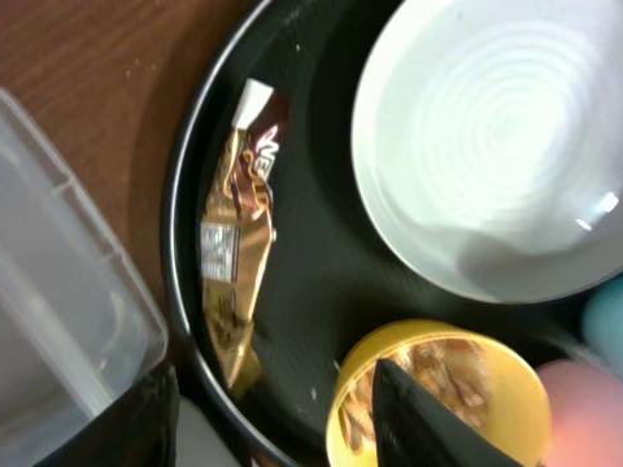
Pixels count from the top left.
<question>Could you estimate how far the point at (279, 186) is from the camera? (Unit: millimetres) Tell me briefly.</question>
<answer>In camera coordinates, the point at (279, 186) has a depth of 238mm.</answer>
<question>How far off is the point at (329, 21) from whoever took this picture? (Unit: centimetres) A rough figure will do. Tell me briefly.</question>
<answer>The depth of the point at (329, 21) is 22cm.</answer>
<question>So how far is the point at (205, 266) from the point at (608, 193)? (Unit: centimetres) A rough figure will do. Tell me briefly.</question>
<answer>A string stretched from the point at (205, 266) to the point at (608, 193) would measure 23cm.</answer>
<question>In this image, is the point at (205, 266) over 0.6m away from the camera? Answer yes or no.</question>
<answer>no</answer>
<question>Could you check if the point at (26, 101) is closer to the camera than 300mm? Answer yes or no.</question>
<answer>yes</answer>
